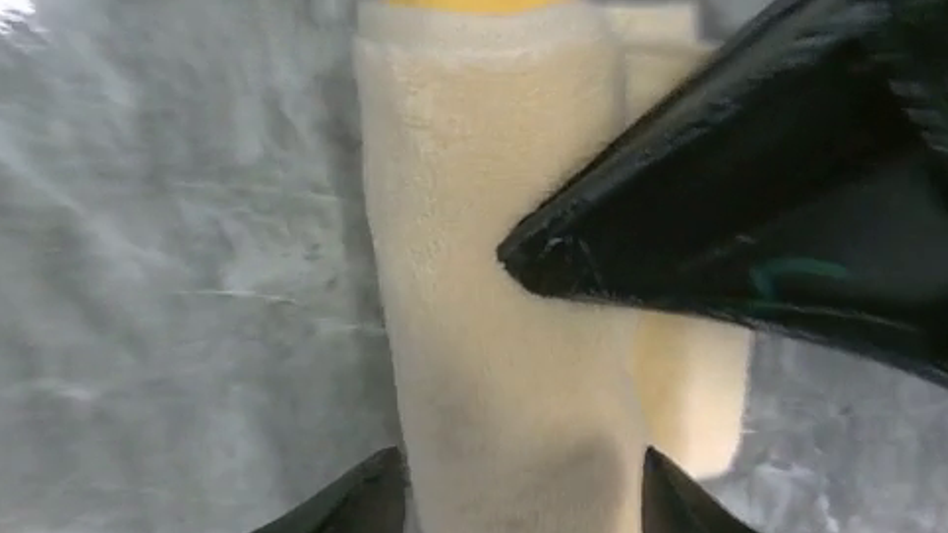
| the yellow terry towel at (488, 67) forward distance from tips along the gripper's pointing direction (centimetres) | 5 |
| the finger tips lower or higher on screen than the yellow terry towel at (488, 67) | lower |
